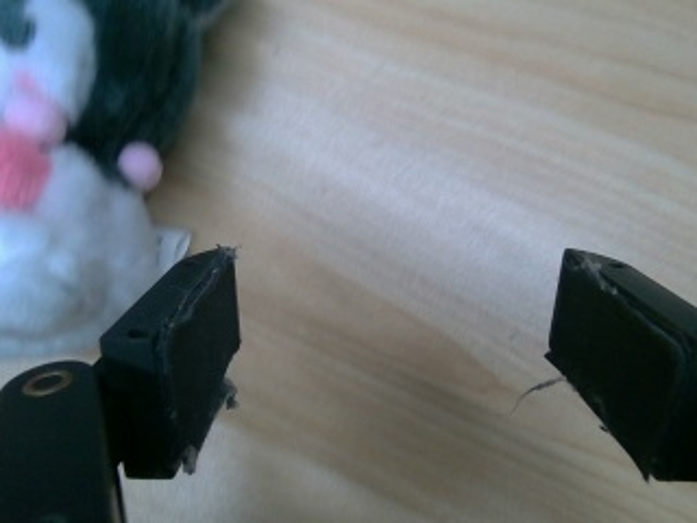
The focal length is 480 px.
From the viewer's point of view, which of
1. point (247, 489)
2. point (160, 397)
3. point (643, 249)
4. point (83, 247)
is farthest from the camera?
point (643, 249)

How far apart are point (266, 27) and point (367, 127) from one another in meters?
0.045

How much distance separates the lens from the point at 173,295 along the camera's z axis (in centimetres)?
7.8

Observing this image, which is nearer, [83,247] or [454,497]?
[83,247]

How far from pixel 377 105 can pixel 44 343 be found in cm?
10.7

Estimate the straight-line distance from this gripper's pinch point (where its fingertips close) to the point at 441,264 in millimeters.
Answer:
28

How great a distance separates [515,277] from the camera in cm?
13.6

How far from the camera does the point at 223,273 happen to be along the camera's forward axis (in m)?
0.090

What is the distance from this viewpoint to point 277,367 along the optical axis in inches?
4.96

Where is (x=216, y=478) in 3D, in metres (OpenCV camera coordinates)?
(-0.033, 0.055, 0.119)

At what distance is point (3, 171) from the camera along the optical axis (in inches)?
3.31

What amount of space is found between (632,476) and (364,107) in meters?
0.129

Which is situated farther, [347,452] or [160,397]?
[347,452]

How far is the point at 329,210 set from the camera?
13.6cm

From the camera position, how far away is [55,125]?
0.305 ft

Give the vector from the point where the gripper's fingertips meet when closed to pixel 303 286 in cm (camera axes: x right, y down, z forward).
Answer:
(-2.3, 0.0, 1.9)

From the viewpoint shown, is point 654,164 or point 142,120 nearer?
point 142,120

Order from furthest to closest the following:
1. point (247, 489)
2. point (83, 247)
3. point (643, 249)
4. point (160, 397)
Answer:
point (643, 249)
point (247, 489)
point (83, 247)
point (160, 397)

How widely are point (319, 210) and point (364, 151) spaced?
0.023 meters

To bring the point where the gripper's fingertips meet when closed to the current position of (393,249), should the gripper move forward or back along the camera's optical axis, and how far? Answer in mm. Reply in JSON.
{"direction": "forward", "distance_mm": 23}

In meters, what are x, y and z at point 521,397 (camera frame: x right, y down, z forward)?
(0.048, 0.037, 0.129)

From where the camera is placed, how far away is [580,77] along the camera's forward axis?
0.151 metres

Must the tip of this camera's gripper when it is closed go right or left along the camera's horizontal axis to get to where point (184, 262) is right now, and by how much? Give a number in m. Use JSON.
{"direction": "left", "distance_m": 0.042}

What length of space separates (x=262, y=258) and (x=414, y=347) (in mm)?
49

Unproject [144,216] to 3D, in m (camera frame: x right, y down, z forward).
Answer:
(-0.047, -0.010, 0.110)

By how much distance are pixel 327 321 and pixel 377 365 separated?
1.8 centimetres

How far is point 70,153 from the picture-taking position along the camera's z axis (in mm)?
95
